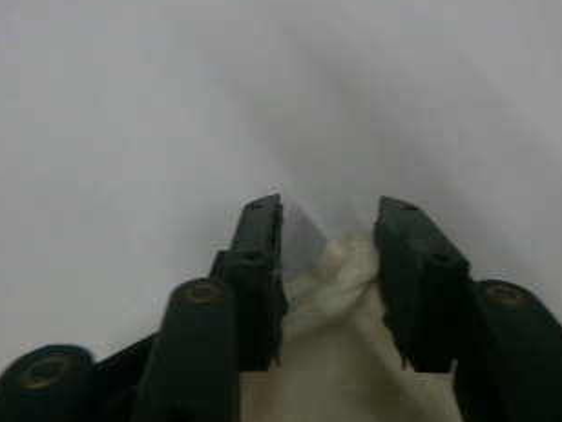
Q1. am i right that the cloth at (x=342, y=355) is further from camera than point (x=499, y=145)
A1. No.

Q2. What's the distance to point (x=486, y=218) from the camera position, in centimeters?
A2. Its depth is about 11.2 centimeters.

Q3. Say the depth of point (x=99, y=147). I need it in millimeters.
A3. I'd say 118 millimeters.

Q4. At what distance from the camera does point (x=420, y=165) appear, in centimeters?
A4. 11.7 centimeters, roughly.

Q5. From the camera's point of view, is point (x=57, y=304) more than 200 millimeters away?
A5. No.

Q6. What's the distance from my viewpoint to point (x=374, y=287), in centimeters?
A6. Depth: 8.7 centimeters.

